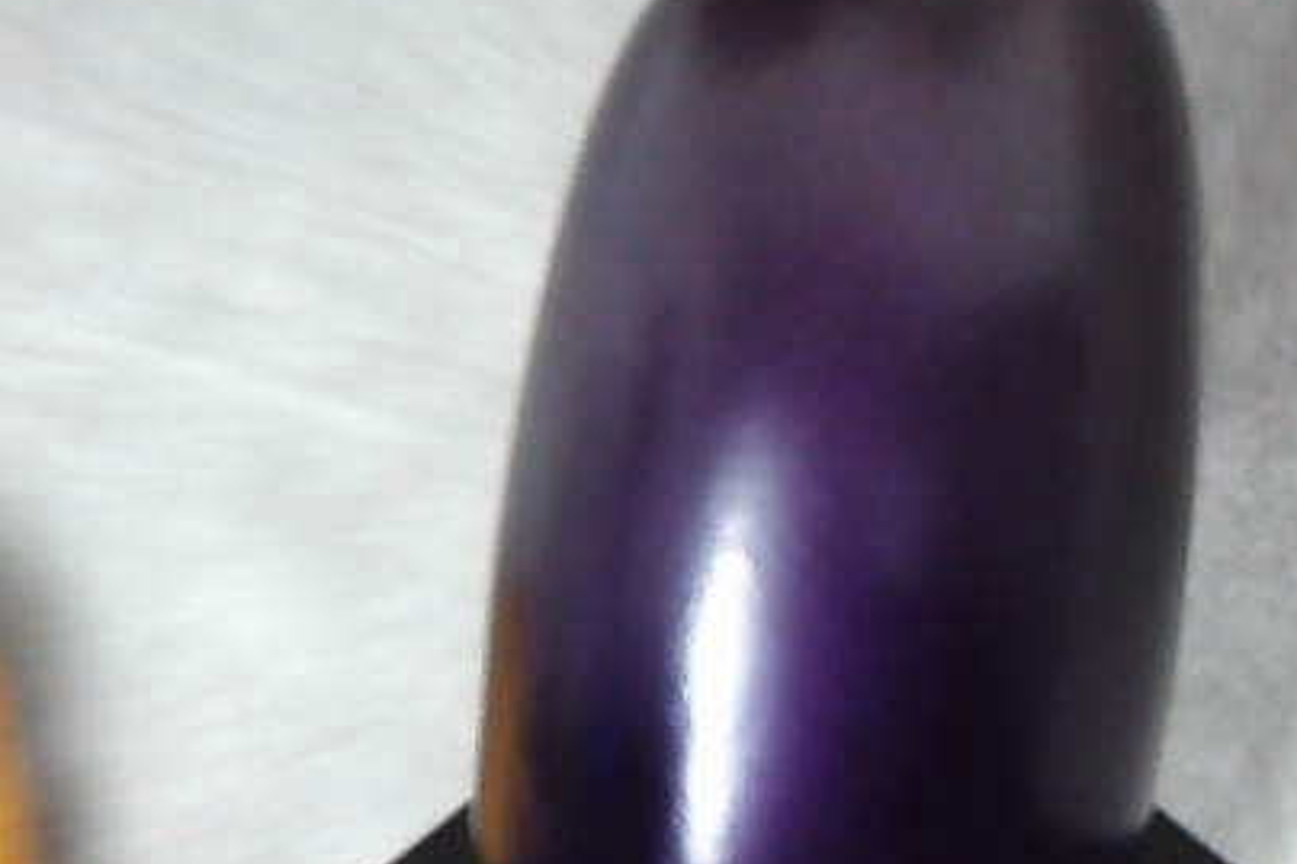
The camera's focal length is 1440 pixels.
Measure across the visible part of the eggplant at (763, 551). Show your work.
True span ~ 3.9 cm
Opposite edges: (503, 526), (1177, 593)
Span in pixels = sqrt((1177 - 503)**2 + (593 - 526)**2) = 677 px
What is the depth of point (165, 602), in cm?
19.2
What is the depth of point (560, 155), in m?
0.173
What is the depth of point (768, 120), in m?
0.076
